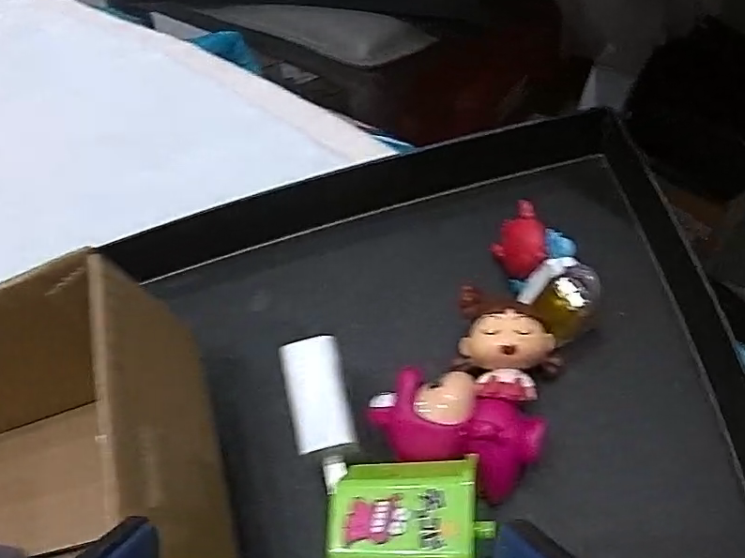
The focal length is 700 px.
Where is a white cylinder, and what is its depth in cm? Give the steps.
Pixel: (317, 397)
Opposite edges: (288, 402), (345, 391)
Size in pixels = sqrt((345 - 288)^2 + (402 - 391)^2) = 58 px
True size: about 2.2 cm
Depth = focal length * true size / size in pixels = 700 * 2.2 / 58 = 26.6 cm
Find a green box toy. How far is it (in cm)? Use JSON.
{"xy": [404, 535], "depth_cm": 21.8}
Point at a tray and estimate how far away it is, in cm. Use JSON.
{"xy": [709, 343], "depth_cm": 25.3}
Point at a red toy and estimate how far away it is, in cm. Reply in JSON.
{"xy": [522, 235], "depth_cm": 27.8}
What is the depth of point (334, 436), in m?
0.251
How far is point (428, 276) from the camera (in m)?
0.307
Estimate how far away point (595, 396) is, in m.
0.269
